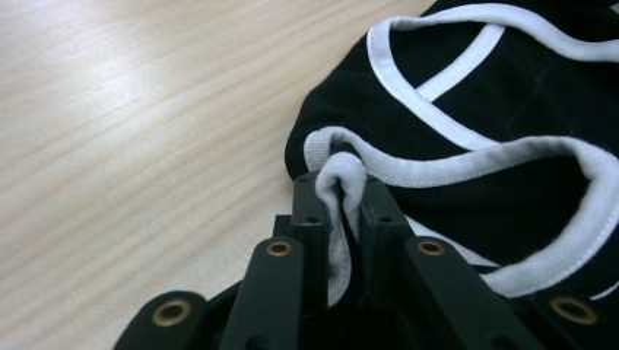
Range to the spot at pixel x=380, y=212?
8.1cm
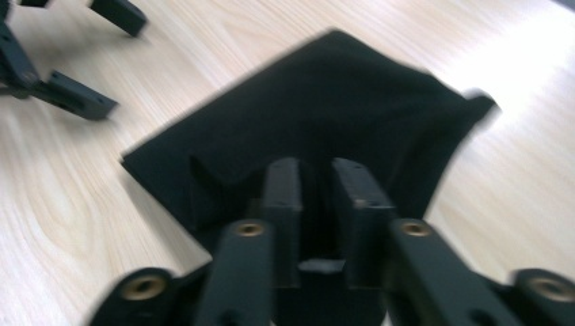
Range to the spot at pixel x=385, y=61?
26.0cm
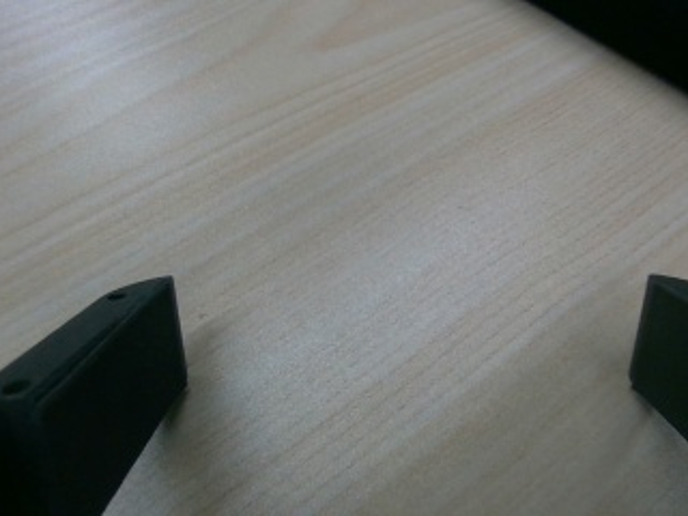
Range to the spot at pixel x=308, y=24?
15.5cm
